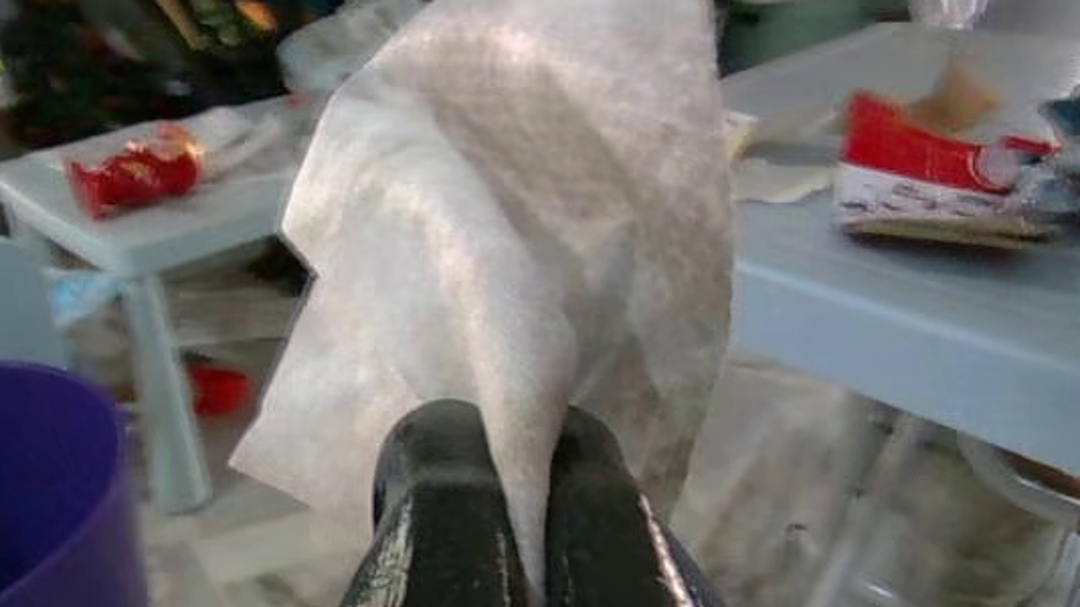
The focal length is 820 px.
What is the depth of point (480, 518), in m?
0.066
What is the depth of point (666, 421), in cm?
12.0
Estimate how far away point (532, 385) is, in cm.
7.9
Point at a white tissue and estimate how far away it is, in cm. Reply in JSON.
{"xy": [534, 201], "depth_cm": 11.6}
